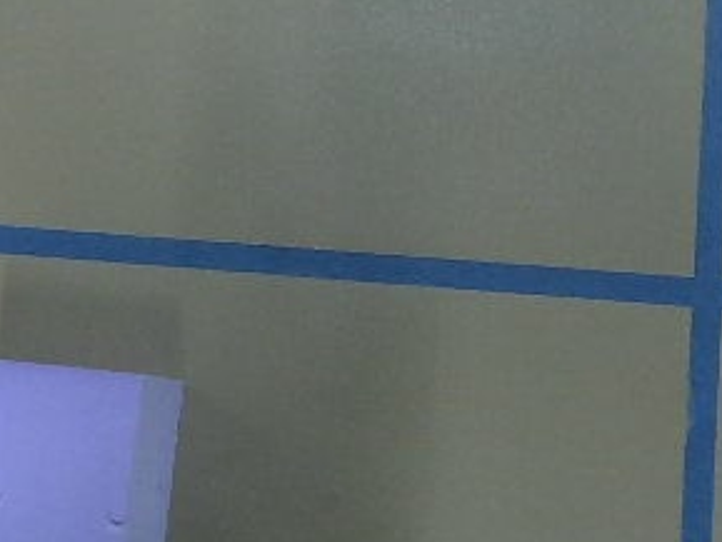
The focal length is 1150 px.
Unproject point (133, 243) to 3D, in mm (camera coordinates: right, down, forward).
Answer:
(-79, -10, 400)

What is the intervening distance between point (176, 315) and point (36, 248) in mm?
55

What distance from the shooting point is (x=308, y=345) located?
1.287 ft

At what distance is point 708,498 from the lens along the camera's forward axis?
37.9 cm

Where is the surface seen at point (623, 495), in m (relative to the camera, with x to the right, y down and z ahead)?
(0.086, 0.073, 0.381)

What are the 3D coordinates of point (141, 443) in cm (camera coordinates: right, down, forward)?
(-6.5, 5.1, 34.1)

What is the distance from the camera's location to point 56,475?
0.332 m

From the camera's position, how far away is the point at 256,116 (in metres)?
0.404

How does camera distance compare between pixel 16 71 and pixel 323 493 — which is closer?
pixel 323 493

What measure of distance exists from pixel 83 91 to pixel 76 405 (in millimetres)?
128

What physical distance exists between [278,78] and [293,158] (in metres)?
0.030

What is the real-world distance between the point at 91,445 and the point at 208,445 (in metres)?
0.064

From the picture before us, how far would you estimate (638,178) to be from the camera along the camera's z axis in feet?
1.292

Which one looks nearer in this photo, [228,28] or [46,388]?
[46,388]

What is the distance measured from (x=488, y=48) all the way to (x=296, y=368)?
0.427 feet

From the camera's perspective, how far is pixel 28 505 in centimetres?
33.1

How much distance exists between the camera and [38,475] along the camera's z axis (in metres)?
0.332

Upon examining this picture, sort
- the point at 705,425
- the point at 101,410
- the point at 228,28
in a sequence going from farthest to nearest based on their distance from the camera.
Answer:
1. the point at 228,28
2. the point at 705,425
3. the point at 101,410

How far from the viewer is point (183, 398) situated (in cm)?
39.2

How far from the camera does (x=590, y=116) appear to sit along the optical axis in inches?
15.65

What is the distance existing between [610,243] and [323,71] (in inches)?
4.58

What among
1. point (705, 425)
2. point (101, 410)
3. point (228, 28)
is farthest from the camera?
point (228, 28)

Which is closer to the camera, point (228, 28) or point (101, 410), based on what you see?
point (101, 410)
